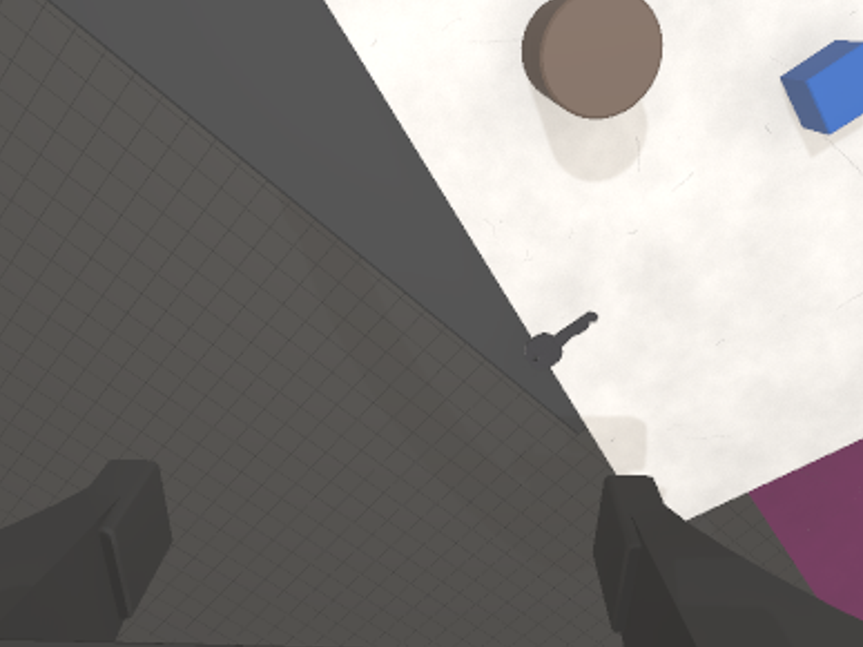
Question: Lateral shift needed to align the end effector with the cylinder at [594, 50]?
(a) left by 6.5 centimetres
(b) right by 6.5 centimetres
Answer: b

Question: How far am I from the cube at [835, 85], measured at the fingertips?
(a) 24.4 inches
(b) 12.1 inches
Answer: b

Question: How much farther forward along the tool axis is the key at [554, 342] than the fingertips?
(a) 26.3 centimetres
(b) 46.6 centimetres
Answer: a

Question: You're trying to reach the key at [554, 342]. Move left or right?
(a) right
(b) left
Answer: a

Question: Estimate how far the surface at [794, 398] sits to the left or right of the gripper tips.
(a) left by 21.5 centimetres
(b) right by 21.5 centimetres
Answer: b

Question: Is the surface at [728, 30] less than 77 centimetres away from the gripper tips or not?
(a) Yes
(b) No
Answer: a

